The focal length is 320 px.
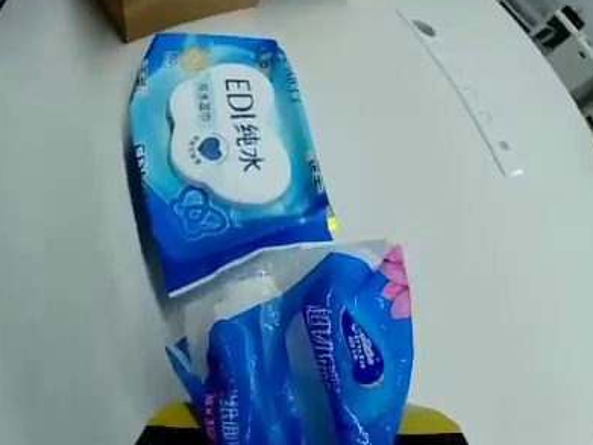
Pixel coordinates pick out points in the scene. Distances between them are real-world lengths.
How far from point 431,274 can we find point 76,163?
28.4 centimetres

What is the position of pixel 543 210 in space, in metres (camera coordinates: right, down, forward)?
(0.322, -0.024, 0.328)

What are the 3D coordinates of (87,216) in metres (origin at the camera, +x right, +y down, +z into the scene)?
(-0.138, -0.007, 0.180)

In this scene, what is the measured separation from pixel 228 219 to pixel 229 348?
104 mm

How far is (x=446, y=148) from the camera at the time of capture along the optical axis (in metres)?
0.30

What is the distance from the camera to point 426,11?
1.405 ft

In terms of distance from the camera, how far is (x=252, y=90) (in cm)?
20.6

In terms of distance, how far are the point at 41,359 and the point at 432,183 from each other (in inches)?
13.23

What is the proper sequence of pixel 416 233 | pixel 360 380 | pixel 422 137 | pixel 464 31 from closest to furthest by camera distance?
pixel 360 380, pixel 416 233, pixel 422 137, pixel 464 31

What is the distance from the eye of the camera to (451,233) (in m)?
0.26

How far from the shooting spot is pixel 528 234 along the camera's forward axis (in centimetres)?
30.0

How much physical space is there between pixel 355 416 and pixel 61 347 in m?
0.18

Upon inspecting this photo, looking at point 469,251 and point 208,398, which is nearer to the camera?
point 208,398

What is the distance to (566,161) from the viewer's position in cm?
41.3

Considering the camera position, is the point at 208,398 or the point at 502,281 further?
the point at 502,281

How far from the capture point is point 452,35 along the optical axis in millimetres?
420

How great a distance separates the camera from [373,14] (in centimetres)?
36.4

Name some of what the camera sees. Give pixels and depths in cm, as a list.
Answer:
- tissue pack (310,410): 6.7 cm
- flat wipes pack (226,152): 18.3 cm
